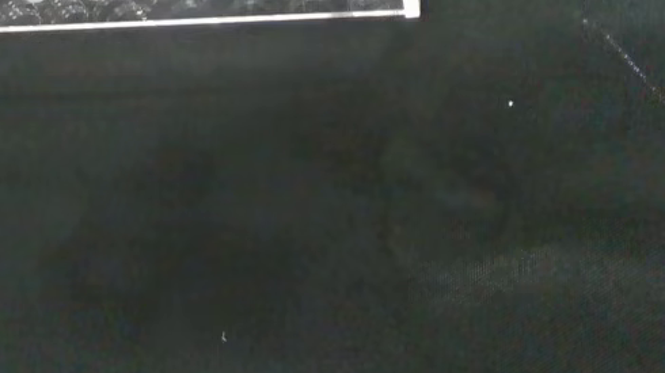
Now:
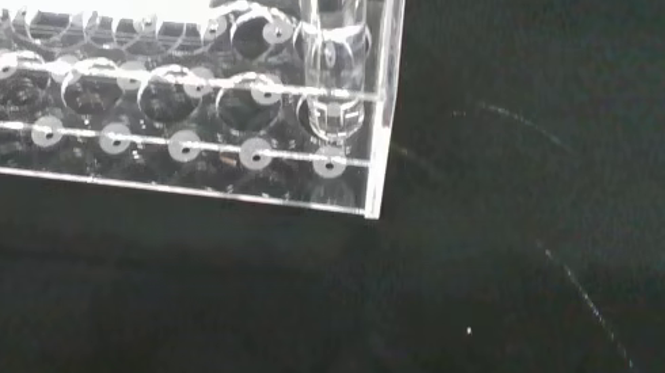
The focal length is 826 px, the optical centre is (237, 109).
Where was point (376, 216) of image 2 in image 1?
[416, 15]
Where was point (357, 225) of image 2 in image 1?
[399, 27]
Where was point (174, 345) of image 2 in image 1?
[240, 154]
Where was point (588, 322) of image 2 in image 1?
[628, 79]
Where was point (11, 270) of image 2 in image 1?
[87, 111]
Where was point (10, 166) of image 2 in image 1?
[70, 21]
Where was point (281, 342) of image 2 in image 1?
[336, 139]
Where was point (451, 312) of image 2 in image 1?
[494, 90]
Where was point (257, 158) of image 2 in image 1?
out of view
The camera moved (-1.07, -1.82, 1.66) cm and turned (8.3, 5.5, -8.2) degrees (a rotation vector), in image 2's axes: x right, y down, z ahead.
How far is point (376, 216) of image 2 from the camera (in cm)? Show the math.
Same point in image 1: (416, 15)
Lens distortion: small
With the camera's turn undone = (416, 15) rotated by (-8.3, -5.5, 8.2) degrees = (337, 156)
Parallax in y = 156 − 216 = -60 px
Pixels from centre = 156 − 109 = 47 px
Depth = (focal length × move down − pixels from centre × move ahead) ÷ parallax = (826 × (-1.82) − 47 × 1.66) ÷ (-60) = (-1503.32 − 78.02) ÷ (-60) = -1581.34 ÷ (-60) = 26.4 cm
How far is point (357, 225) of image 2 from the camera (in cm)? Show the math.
Same point in image 1: (399, 27)
Lens distortion: small
With the camera's turn undone = (399, 27) rotated by (-8.3, -5.5, 8.2) degrees = (319, 165)
Parallax in y = 165 − 225 = -60 px
Pixels from centre = 165 − 109 = 56 px
Depth = (focal length × move down − pixels from centre × move ahead) ÷ parallax = (826 × (-1.82) − 56 × 1.66) ÷ (-60) = (-1503.32 − 92.96) ÷ (-60) = -1596.28 ÷ (-60) = 26.6 cm
